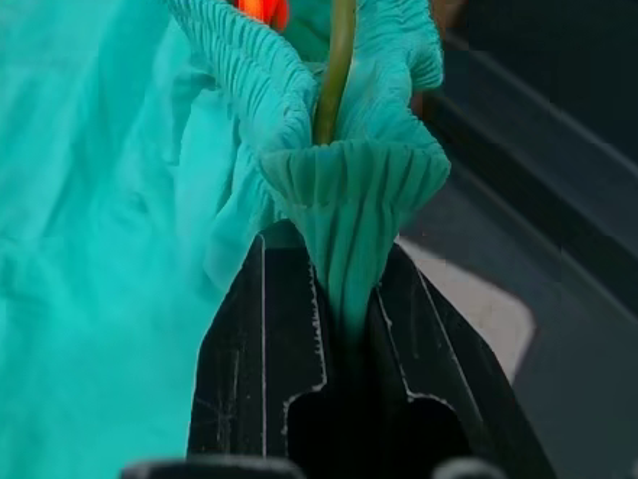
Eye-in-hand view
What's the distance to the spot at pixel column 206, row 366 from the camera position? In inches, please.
roughly 2.5 inches
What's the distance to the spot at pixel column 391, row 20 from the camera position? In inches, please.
roughly 4.4 inches
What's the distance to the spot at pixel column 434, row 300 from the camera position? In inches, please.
roughly 2.8 inches
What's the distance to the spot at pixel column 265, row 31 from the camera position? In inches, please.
roughly 4.0 inches
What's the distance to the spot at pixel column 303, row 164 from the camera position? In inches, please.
roughly 2.6 inches
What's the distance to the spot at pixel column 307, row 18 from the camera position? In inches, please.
roughly 5.7 inches
